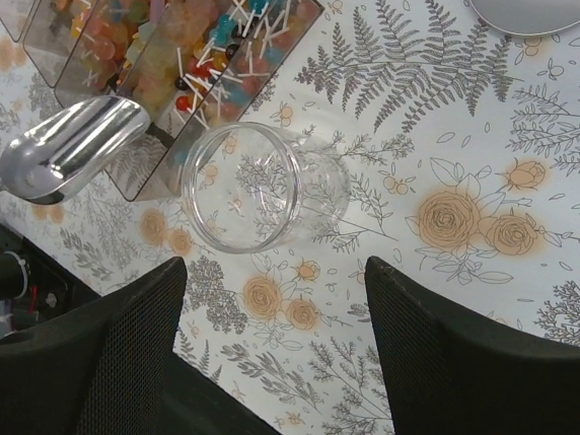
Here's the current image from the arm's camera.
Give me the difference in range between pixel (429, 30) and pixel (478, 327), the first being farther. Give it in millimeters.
The distance from the camera to pixel (429, 30) minus the distance to pixel (478, 327) comes out to 194 millimeters.
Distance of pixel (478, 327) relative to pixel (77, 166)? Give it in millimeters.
Pixel (77, 166) and pixel (478, 327) sit about 279 millimeters from each other.
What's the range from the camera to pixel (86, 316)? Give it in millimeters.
In camera coordinates, pixel (86, 316) has a depth of 87 millimeters.
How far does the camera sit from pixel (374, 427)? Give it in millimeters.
Pixel (374, 427) lies at roughly 318 millimeters from the camera.
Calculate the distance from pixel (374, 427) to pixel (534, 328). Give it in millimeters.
distance from pixel (374, 427) to pixel (534, 328) is roughly 144 millimeters
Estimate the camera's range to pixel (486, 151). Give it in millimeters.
In this image, the depth of pixel (486, 151) is roughly 267 millimeters.
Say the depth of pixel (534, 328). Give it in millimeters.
The z-distance from the camera to pixel (534, 328) is 261 millimeters.
